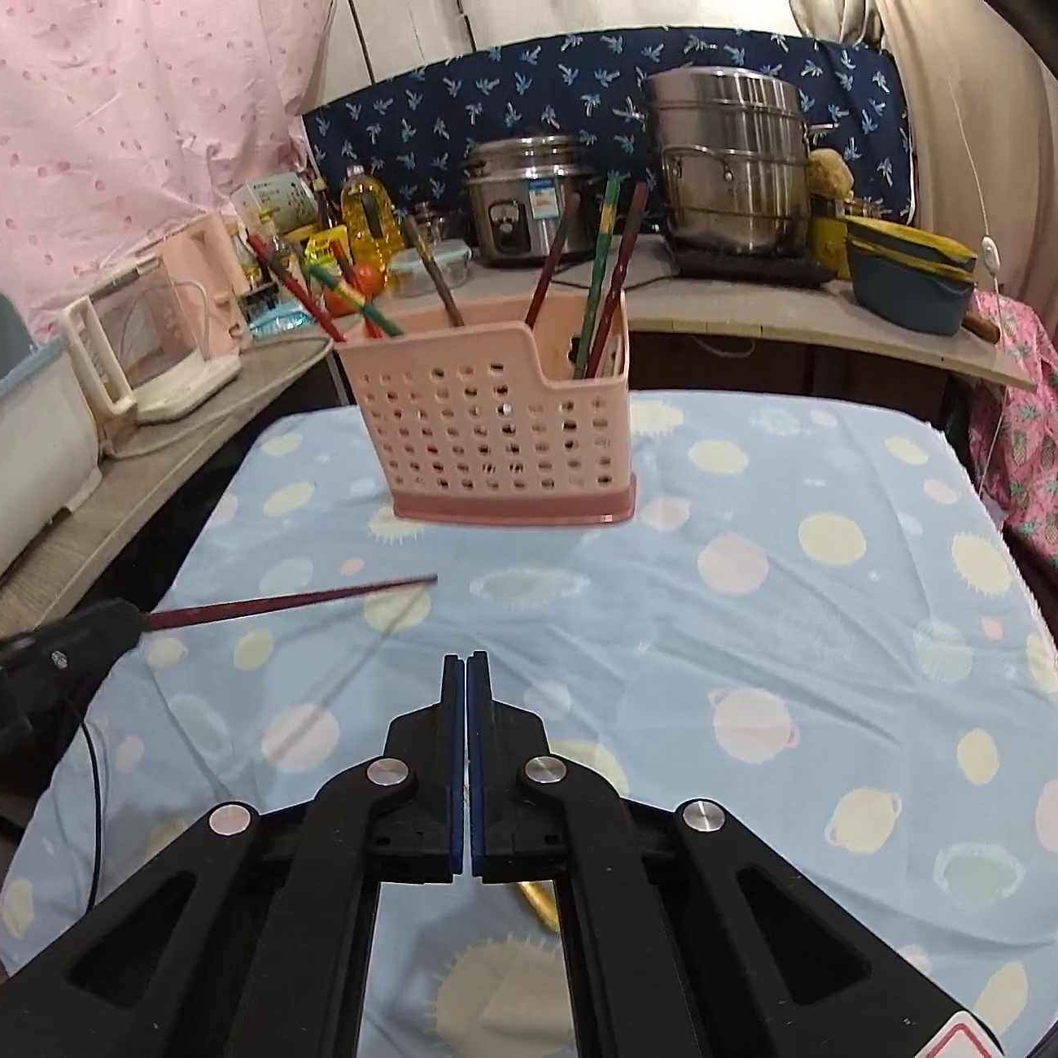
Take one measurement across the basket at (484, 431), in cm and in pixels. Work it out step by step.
Actual size ≈ 16.0 cm
Edge pixels: (480, 300), (492, 525)
Size in the image = √((492 − 480)² + (525 − 300)²) = 225 px
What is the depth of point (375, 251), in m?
0.888
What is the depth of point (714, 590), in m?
0.272
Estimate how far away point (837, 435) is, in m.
0.352
